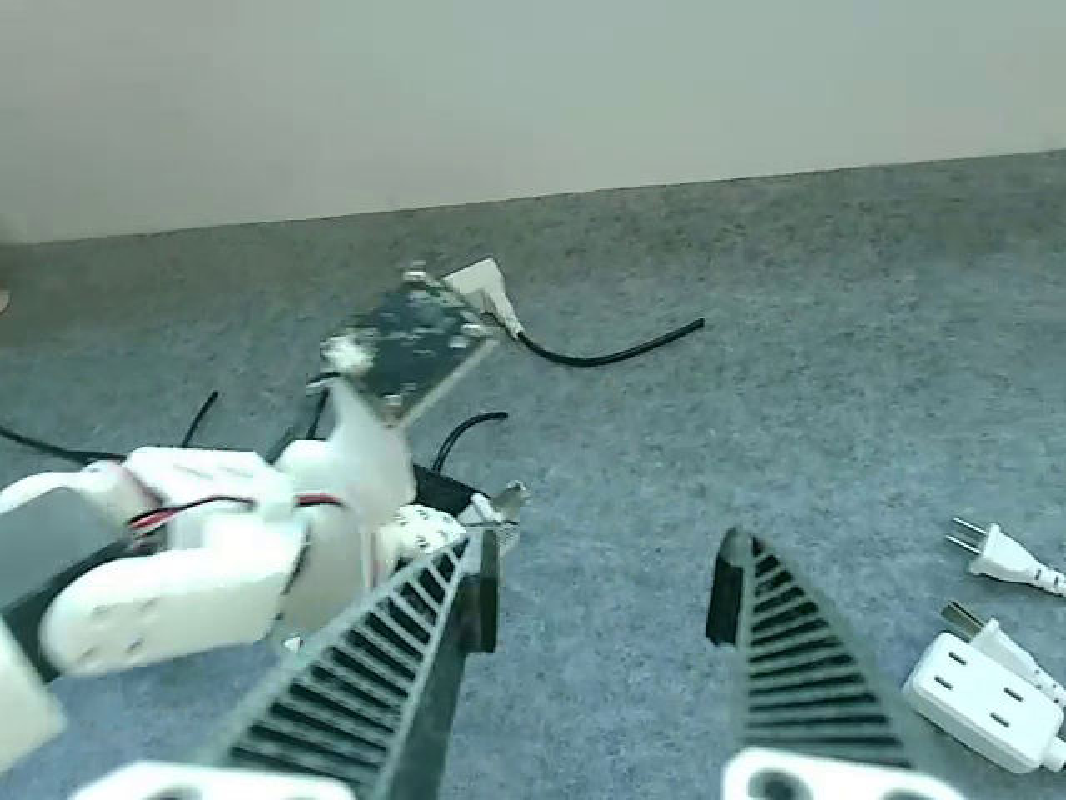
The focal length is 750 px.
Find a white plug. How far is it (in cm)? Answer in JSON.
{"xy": [956, 687], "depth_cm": 28.8}
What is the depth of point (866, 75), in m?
0.481
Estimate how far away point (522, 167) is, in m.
0.566
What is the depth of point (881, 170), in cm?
50.2
